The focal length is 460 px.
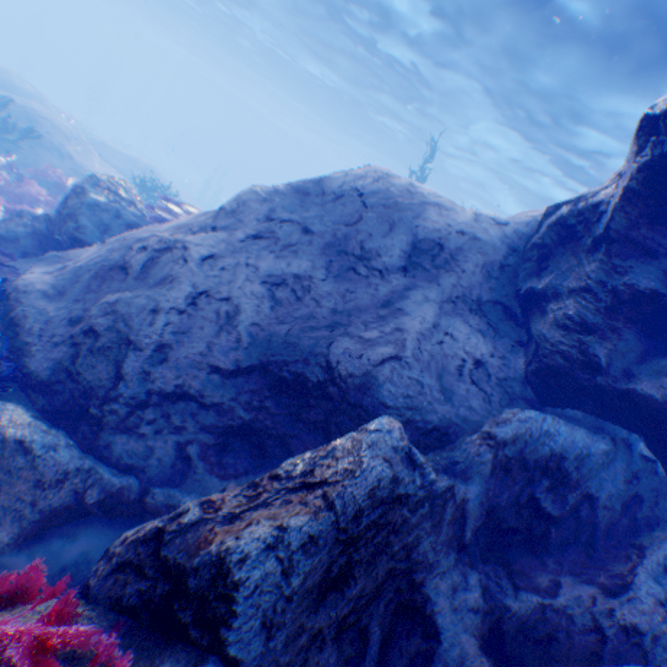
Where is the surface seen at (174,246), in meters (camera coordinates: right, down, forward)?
(-1.83, -1.01, 5.51)

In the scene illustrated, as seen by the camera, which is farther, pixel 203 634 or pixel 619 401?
pixel 619 401

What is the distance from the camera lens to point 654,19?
9.79 m

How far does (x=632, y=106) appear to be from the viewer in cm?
1315

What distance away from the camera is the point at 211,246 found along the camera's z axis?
216 inches

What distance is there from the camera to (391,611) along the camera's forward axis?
320 cm

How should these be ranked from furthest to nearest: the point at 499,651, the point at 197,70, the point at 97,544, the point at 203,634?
the point at 197,70 → the point at 97,544 → the point at 499,651 → the point at 203,634

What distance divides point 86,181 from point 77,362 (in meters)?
4.17

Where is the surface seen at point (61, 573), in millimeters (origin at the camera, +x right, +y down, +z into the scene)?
(-2131, 1894, 3801)

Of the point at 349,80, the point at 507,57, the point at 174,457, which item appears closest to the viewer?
the point at 174,457

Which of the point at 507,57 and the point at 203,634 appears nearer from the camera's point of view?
the point at 203,634

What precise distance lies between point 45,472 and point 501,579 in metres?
3.99

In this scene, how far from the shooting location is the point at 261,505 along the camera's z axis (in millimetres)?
3037

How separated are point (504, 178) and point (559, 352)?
26293 millimetres

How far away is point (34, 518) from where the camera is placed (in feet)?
13.4

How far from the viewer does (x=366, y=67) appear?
23804 mm

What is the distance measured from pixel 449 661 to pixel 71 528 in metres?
3.30

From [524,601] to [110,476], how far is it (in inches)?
150

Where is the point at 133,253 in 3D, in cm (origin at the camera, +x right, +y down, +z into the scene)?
(-240, -97, 577)

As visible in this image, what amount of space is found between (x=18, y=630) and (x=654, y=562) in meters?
4.53

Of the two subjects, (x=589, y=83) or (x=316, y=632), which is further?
(x=589, y=83)

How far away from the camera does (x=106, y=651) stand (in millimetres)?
2501

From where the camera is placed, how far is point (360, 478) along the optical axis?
2954 millimetres
